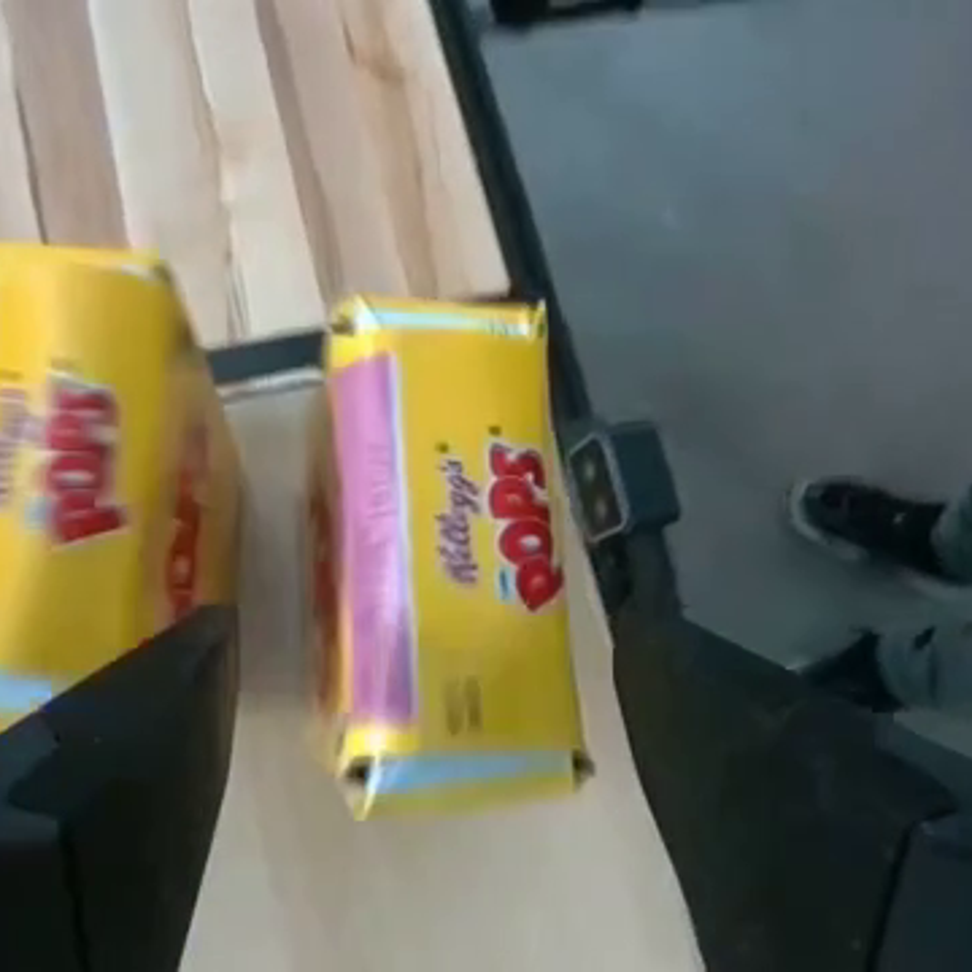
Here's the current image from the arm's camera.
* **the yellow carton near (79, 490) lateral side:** left
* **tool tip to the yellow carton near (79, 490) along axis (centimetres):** 2.4
